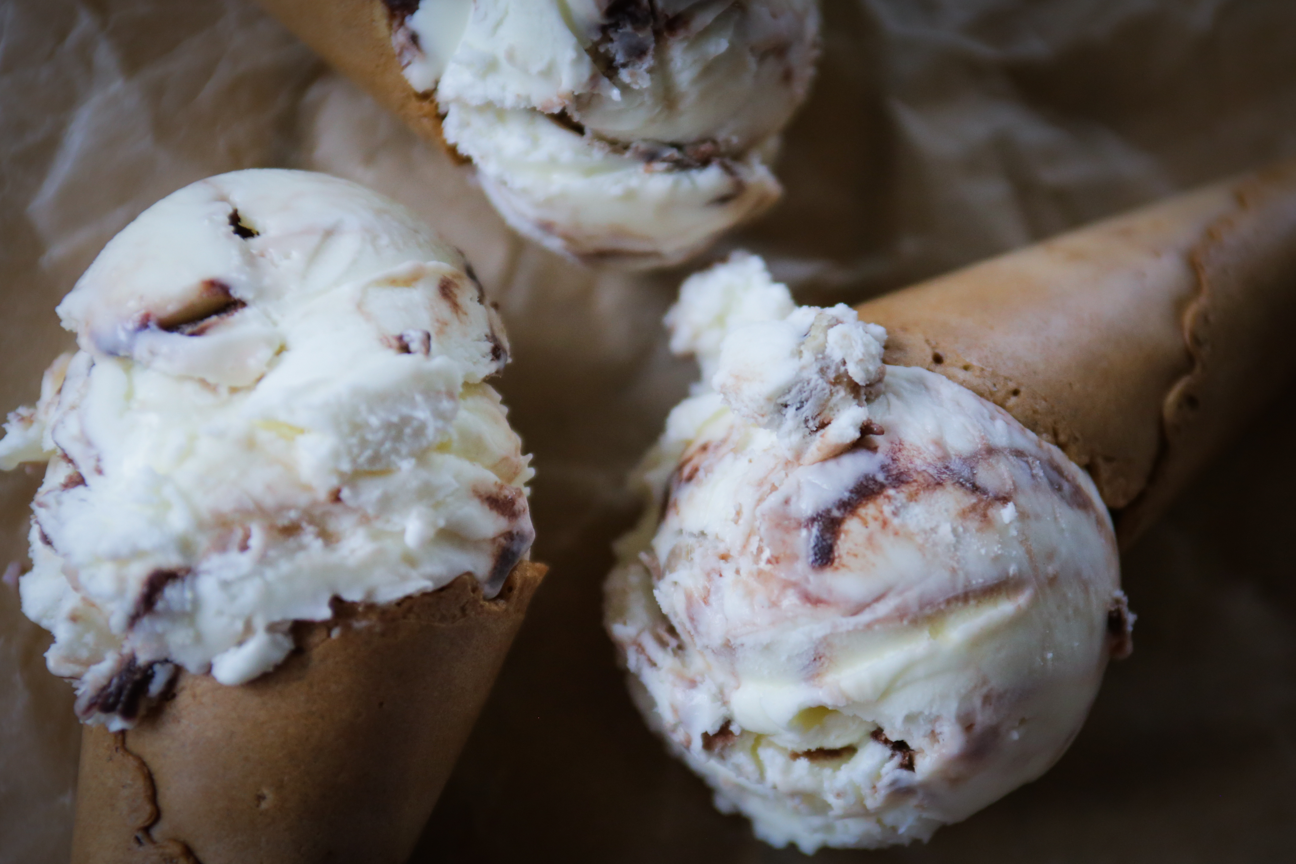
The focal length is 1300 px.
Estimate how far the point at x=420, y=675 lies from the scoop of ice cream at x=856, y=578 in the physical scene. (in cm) 5.2 cm
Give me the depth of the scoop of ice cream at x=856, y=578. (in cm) 14.9 cm
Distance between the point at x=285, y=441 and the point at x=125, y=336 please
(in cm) 2.3 cm
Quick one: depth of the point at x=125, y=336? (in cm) 14.7 cm
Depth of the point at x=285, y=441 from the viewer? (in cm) 14.4 cm
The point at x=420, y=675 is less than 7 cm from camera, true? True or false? False
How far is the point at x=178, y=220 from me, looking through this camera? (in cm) 15.5 cm
